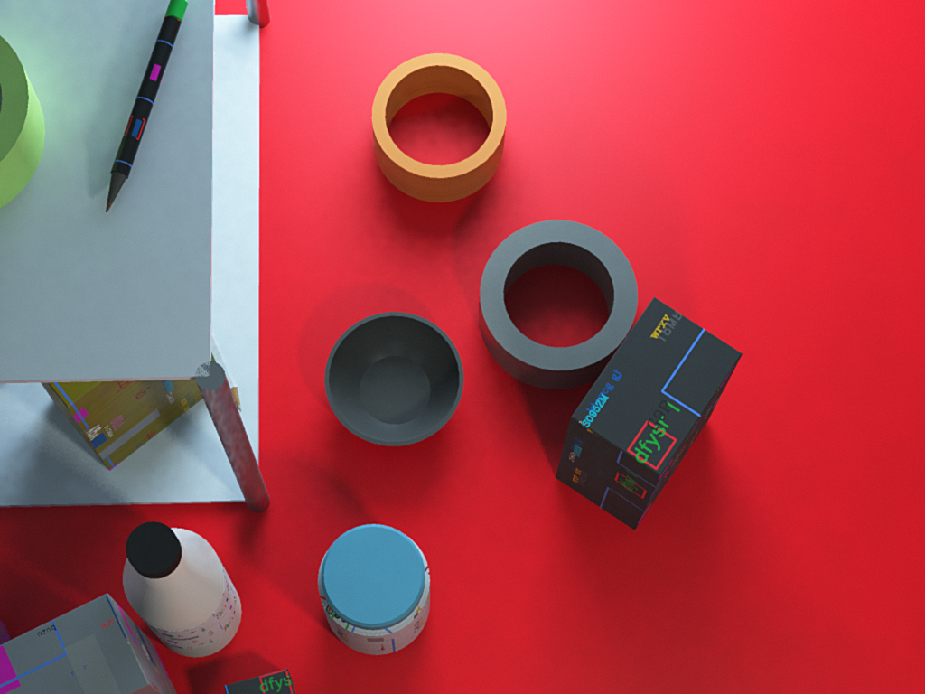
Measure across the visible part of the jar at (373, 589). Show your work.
Real span ≈ 7.1 cm
Edge pixels: (319, 589), (429, 589)
Span in pixels = 429 - 319 = 110 px
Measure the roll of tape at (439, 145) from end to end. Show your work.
Real span ≈ 10.4 cm
Edge pixels: (439, 53), (439, 201)
Span in pixels = 201 - 53 = 148 px
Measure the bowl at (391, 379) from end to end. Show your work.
Real span ≈ 9.4 cm
Edge pixels: (324, 379), (462, 379)
Span in pixels = 462 - 324 = 138 px
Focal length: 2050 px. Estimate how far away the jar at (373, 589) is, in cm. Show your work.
Distance from the camera = focal length * real span / span in pixels = 2050 * 7.1 / 110 = 132.3 cm
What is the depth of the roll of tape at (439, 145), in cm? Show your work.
Distance from the camera = focal length * real span / span in pixels = 2050 * 10.4 / 148 = 144.1 cm
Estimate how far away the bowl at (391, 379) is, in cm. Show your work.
Distance from the camera = focal length * real span / span in pixels = 2050 * 9.4 / 138 = 139.6 cm
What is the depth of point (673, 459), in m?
1.270
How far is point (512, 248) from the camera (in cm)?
141.0
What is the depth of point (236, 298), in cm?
144.1
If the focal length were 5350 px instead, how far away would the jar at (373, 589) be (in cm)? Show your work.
Distance from the camera = focal length * real span / span in pixels = 5350 * 7.1 / 110 = 345.3 cm
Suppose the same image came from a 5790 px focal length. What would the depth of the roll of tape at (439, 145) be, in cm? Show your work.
Distance from the camera = focal length * real span / span in pixels = 5790 * 10.4 / 148 = 406.9 cm
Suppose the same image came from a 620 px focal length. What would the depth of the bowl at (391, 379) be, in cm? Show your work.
Distance from the camera = focal length * real span / span in pixels = 620 * 9.4 / 138 = 42.2 cm
